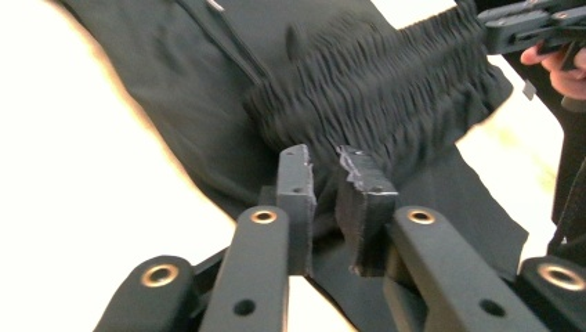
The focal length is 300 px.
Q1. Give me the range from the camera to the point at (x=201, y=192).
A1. 6.3 inches

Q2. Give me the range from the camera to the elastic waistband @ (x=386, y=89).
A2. 7.0 inches

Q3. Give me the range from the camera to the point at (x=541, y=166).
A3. 14.3 inches

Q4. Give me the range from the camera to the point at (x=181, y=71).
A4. 7.1 inches

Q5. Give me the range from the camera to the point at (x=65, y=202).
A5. 5.0 inches

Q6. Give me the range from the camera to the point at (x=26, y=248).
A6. 4.5 inches

